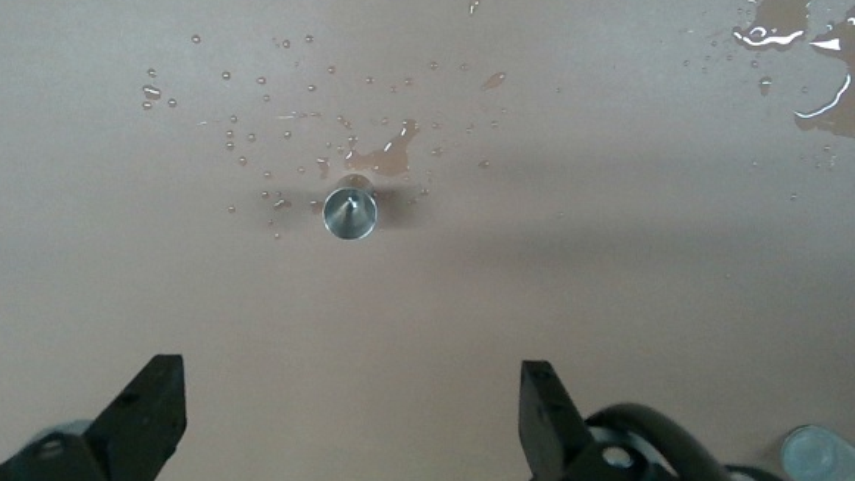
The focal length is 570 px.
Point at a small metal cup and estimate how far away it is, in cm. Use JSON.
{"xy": [349, 214], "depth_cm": 51.4}
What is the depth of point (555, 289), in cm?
63.8
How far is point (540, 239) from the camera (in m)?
0.629
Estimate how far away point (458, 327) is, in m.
0.641
